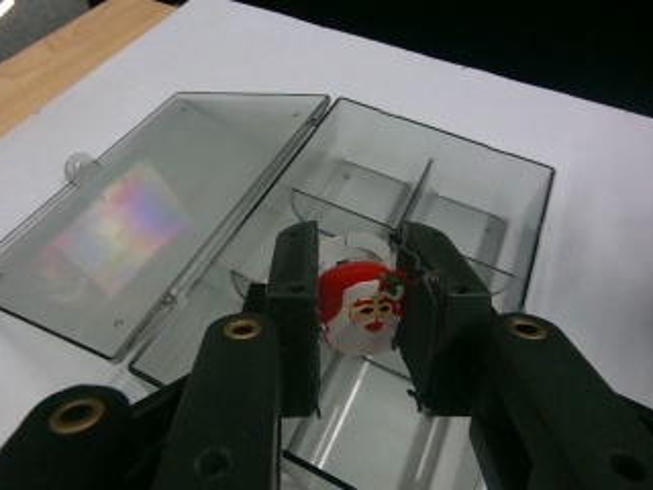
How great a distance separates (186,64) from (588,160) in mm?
301

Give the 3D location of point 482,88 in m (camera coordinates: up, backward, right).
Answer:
(0.120, -0.342, 0.120)

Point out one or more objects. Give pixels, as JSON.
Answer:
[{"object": "clear plastic box", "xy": [498, 217]}]

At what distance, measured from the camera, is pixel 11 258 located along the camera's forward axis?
0.23 metres

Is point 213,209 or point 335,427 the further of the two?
point 213,209

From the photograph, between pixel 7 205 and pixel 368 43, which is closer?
pixel 7 205

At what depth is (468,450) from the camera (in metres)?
0.19

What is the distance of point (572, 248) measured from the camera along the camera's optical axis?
0.833 ft

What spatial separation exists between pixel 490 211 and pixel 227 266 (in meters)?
0.16

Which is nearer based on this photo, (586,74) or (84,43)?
(84,43)

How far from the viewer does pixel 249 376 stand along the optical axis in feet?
0.20

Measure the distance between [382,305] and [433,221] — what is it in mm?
184

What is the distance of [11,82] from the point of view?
349 millimetres

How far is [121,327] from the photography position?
0.21 metres

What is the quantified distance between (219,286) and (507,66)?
38.5 cm

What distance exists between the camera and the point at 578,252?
0.25 m

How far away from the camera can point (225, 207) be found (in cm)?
25.7

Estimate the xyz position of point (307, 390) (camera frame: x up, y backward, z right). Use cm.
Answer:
(-2.6, -7.9, -0.4)
